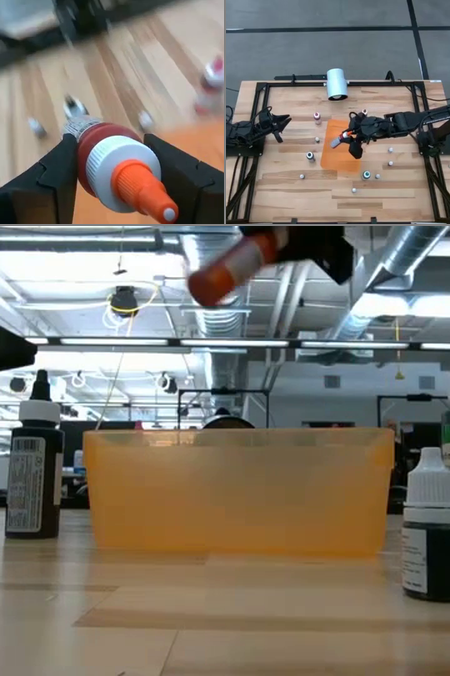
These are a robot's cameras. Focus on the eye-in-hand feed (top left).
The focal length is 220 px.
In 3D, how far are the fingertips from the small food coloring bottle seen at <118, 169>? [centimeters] Around 3.2 centimetres, I'd say.
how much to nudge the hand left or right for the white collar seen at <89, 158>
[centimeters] Should be 1.1 centimetres left.
